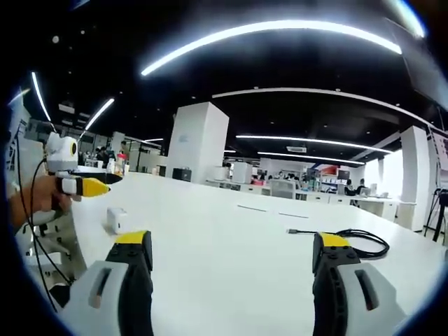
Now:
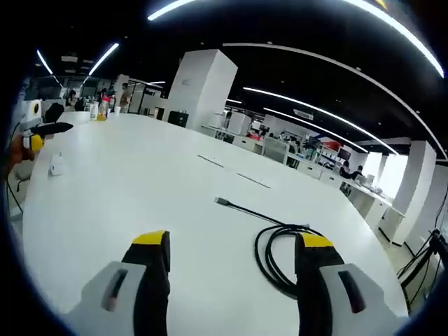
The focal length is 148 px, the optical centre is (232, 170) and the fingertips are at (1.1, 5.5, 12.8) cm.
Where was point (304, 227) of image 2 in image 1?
[351, 229]
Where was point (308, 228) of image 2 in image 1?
[355, 229]
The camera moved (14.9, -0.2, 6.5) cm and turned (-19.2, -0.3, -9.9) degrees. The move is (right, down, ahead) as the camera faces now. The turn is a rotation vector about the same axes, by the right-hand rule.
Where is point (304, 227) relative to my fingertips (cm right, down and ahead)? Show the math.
In image 1: (351, 229)
Lens distortion: too large to triangulate
Estimated depth ≈ 25.2 cm
Right of the camera ≈ 14.2 cm
Down from the camera ≈ 11.2 cm
Offset = (right, down, depth) - fingertips = (14.2, 11.2, 25.2) - (1.1, 5.5, 12.8) = (13.1, 5.7, 12.4) cm
Between the fingers? no
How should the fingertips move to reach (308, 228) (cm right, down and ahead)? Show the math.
In image 1: (355, 229)
Lens distortion: too large to triangulate
Estimated depth ≈ 24.8 cm
Right of the camera ≈ 15.0 cm
Down from the camera ≈ 11.4 cm
Offset = (right, down, depth) - fingertips = (15.0, 11.4, 24.8) - (1.1, 5.5, 12.8) = (13.9, 5.9, 12.0) cm
Between the fingers? no
